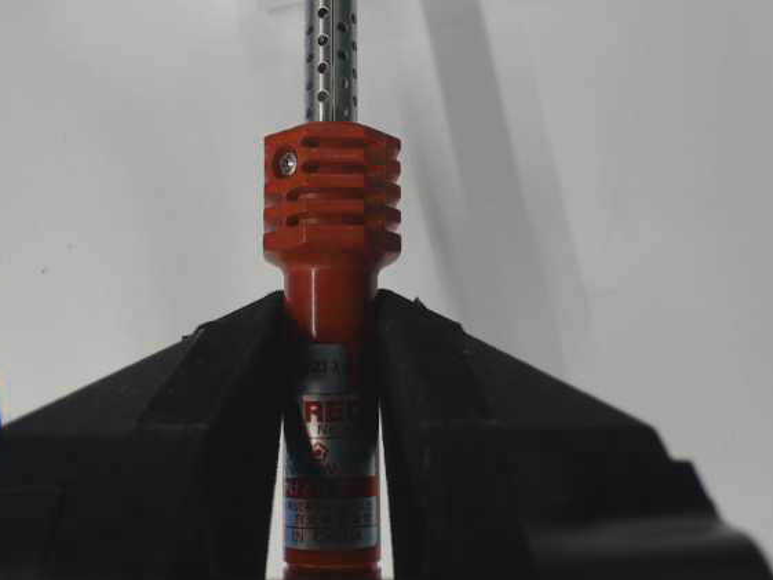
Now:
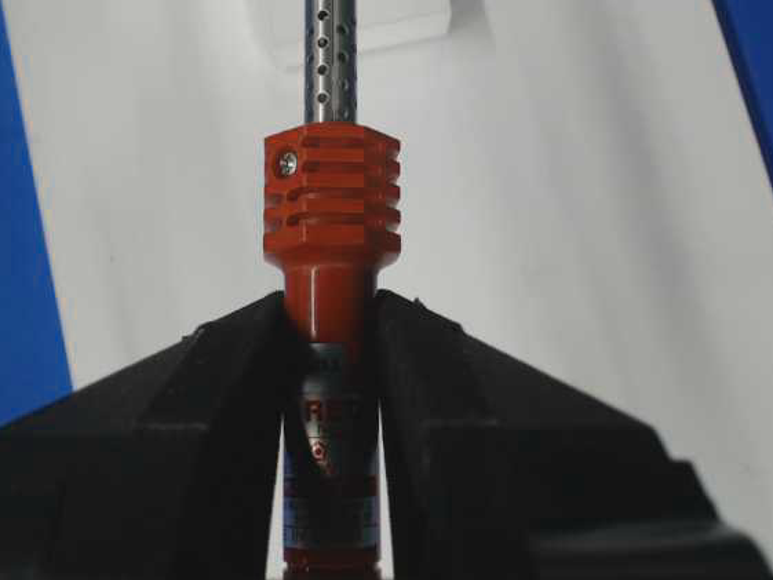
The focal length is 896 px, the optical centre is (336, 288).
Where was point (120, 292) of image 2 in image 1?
[57, 312]
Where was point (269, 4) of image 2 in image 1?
out of view
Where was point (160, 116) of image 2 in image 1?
[96, 73]
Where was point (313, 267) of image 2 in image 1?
moved
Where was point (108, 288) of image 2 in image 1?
[41, 307]
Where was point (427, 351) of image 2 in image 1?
on the gripper
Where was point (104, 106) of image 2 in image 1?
[18, 58]
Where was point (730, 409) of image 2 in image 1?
out of view
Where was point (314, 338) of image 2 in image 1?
moved
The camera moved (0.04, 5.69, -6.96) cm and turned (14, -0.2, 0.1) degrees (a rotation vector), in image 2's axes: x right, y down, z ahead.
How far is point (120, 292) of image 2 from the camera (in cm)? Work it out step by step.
In image 1: (57, 312)
Lens distortion: small
With the camera's turn undone = (57, 312) rotated by (-14, 0.2, -0.1) degrees = (50, 537)
Parallax in y = 537 - 292 = 245 px
Pixels from centre = 537 - 288 = 249 px
Depth = (focal length × move down - pixels from centre × move ahead) / parallax = (896 × 5.69 - 249 × (-6.96)) / 245 = (5098.24 - (-1733.04)) / 245 = 6831.28 / 245 = 27.9 cm
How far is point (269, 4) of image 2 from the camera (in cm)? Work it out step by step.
In image 1: out of view, so can't triangulate
Estimated depth ≈ 28.5 cm
